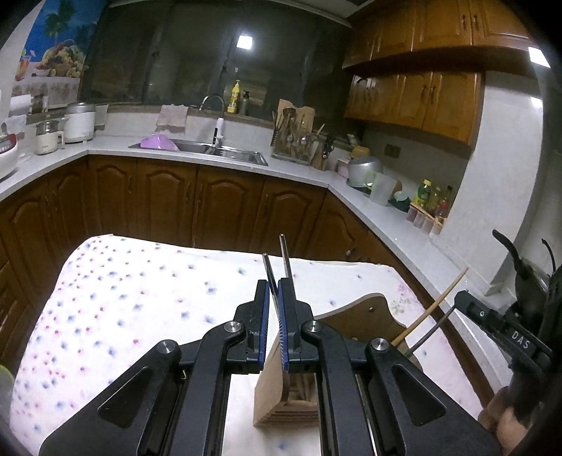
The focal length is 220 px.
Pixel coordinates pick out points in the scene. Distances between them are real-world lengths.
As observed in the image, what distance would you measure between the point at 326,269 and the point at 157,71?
189.6cm

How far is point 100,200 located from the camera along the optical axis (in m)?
0.99

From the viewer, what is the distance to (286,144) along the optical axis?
138.9 cm

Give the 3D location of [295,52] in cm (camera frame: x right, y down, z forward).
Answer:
(20.7, -146.8, 132.5)

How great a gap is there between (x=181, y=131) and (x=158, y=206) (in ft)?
2.17

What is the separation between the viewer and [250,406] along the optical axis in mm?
198

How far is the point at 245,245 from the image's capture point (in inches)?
50.91

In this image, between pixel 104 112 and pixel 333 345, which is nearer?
pixel 333 345

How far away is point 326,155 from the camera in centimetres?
143.4

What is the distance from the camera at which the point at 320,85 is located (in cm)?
147.8

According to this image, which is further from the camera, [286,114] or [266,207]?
[286,114]

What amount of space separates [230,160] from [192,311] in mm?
927

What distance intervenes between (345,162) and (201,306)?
148.8cm

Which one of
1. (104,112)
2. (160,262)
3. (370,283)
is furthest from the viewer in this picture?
(104,112)

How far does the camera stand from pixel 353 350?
6.8cm

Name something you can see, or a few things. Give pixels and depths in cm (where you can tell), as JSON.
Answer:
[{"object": "dish rack", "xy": [295, 140], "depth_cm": 138.2}, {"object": "wooden utensil holder", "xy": [365, 316], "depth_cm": 16.7}, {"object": "chopstick", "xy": [435, 305], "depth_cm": 16.7}, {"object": "table", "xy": [140, 281], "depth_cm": 32.3}, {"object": "sink", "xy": [210, 149]}]

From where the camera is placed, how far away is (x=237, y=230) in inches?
48.65

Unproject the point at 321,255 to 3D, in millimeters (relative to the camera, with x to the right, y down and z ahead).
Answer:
(278, 136, 1152)
